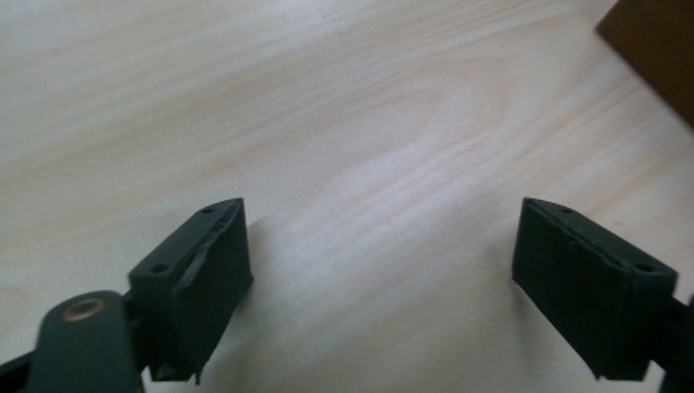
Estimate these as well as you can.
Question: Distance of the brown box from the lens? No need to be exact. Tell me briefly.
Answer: Measured from the camera, the brown box is 12 cm away.

